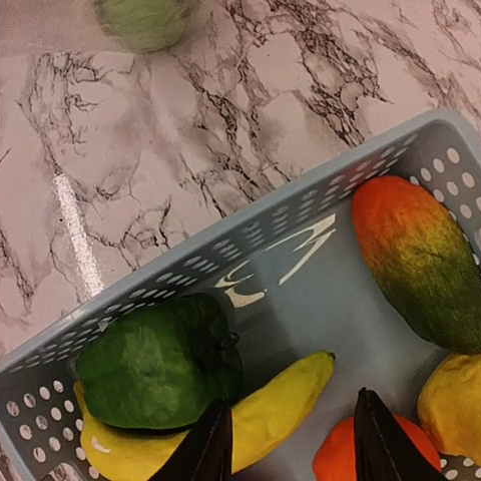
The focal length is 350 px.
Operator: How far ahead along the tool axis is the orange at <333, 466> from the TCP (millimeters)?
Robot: 26
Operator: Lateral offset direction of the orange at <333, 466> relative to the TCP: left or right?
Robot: right
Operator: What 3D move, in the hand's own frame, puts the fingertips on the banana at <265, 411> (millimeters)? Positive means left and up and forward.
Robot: 11, -55, 39
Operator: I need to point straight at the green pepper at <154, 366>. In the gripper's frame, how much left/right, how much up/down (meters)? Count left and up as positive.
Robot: 0.061, -0.029
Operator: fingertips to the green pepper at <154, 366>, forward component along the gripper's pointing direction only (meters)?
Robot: 0.043
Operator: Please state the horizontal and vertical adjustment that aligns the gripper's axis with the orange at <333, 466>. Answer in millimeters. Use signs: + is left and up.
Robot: -25, -93
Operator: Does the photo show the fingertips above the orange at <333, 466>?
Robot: yes
